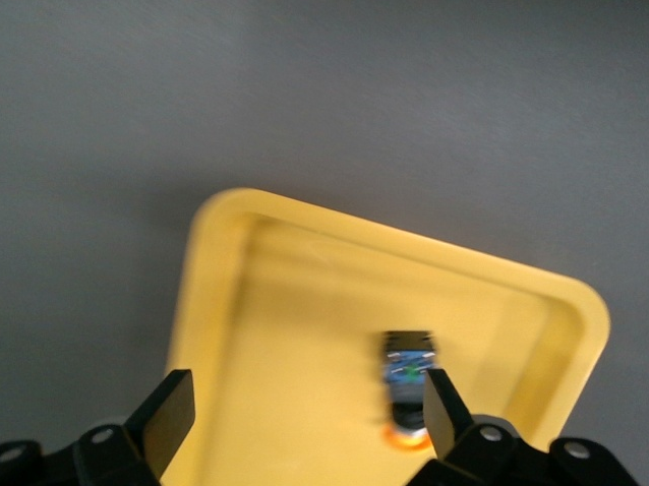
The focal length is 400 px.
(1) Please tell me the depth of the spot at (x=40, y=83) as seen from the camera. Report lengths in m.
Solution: 0.266 m.
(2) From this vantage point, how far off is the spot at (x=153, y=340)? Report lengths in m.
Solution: 0.305 m.
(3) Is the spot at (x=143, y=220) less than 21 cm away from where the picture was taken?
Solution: Nope.
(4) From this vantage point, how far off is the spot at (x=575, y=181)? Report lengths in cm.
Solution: 24.3 cm.
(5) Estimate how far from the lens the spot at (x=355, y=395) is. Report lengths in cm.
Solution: 29.4 cm.
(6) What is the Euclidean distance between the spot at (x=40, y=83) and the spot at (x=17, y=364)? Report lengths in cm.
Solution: 22.7 cm.
